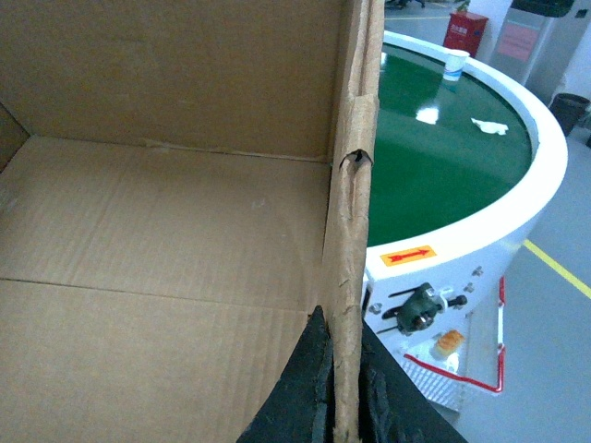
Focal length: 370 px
Euclidean the paper scrap at (x=488, y=125)–the white cup at (x=452, y=65) = 37 cm
nearest pick (the paper scrap at (x=488, y=125), pixel (x=34, y=274)) = pixel (x=34, y=274)
the white cup at (x=452, y=65) depth from viewpoint = 126 cm
